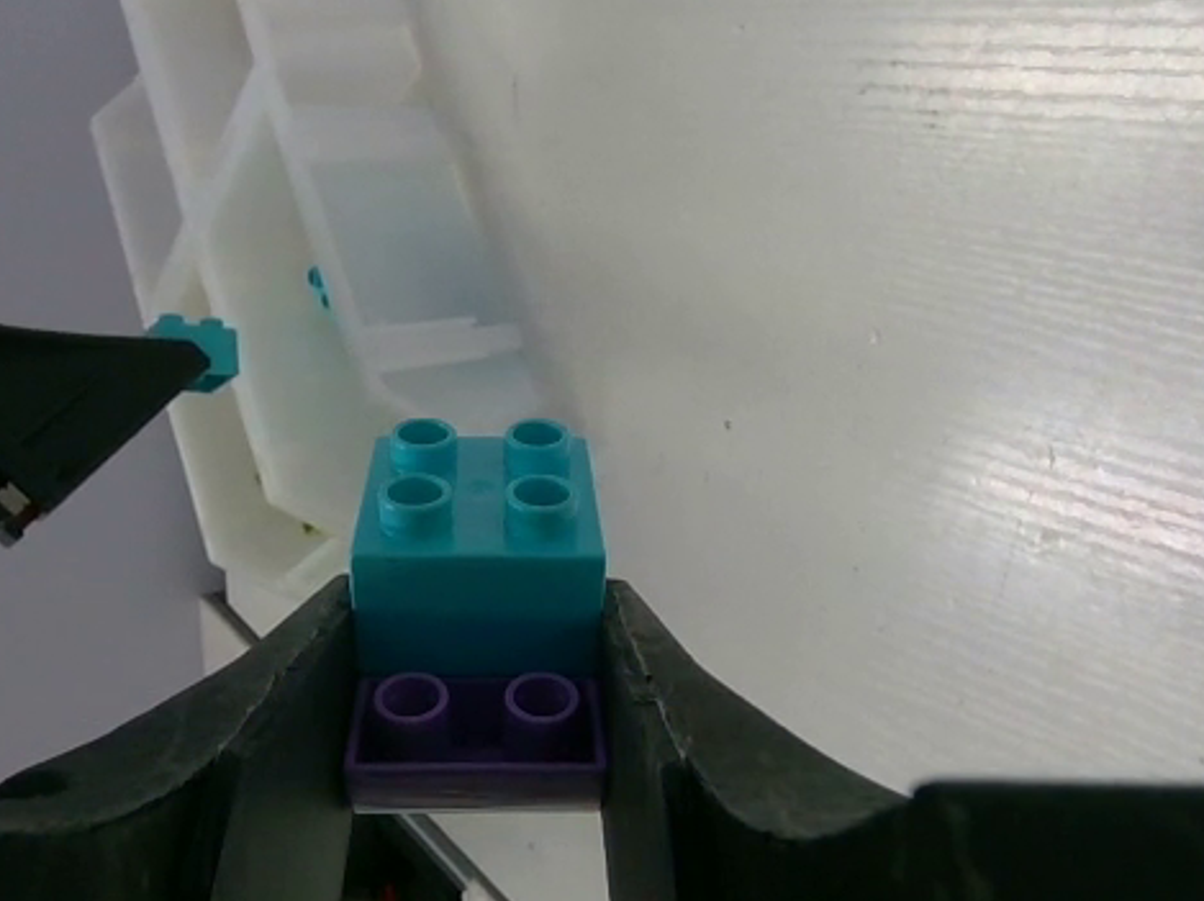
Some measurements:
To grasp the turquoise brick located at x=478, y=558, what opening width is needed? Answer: Around 3.0 centimetres.
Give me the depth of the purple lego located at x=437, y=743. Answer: Around 12.0 centimetres.
